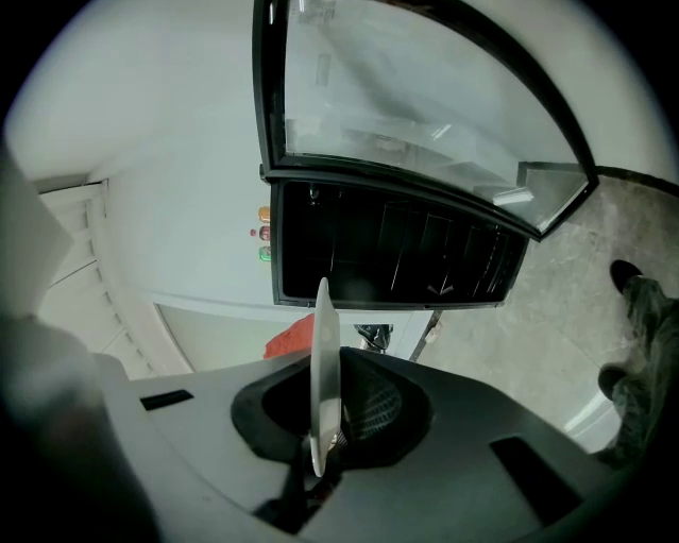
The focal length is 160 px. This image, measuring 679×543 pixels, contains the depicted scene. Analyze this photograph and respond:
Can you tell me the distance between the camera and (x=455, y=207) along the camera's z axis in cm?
34.5

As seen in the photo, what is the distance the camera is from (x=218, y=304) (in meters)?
0.90

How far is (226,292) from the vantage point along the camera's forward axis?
0.86m

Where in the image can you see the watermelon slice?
[289, 342]

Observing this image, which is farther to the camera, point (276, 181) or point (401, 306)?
point (401, 306)

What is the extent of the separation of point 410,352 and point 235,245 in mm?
1518

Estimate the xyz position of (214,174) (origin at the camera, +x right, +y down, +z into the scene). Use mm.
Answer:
(-570, -437, 553)

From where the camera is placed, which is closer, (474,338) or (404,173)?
(404,173)

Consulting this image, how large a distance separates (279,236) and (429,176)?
39.3 centimetres

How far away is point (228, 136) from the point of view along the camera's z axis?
0.48m

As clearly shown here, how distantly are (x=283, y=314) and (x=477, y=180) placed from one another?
1.10 meters

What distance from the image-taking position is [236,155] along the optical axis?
529 mm

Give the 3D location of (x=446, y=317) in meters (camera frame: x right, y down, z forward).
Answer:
(0.800, 0.344, 1.046)

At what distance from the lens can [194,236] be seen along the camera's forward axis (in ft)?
2.22

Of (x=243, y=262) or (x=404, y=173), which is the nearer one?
(x=404, y=173)

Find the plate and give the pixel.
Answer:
(324, 372)

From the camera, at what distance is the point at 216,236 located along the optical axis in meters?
0.69

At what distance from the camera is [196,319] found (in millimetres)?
1072

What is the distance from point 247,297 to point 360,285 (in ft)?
2.35
